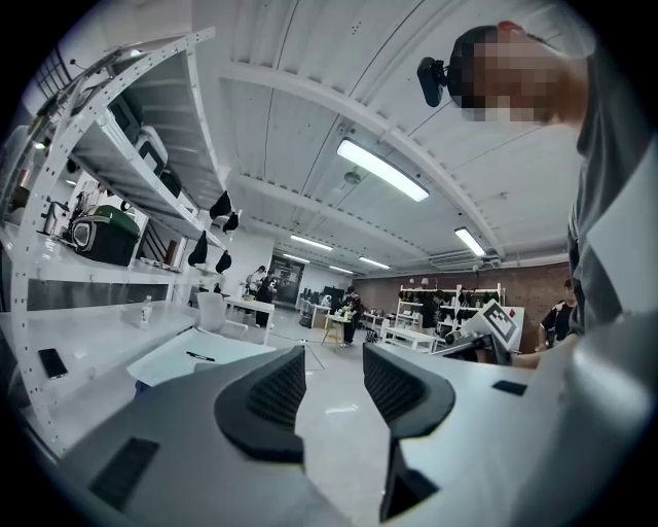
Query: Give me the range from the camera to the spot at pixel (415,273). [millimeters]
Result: 4655 millimeters
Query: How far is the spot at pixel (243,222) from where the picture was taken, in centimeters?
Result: 422.6 centimeters
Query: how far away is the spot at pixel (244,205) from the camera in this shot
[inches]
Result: 137.9 inches
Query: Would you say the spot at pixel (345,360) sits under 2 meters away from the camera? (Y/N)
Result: N
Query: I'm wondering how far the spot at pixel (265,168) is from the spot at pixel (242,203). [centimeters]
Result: 159.1 centimeters
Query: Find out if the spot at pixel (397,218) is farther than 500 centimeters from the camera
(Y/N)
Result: N
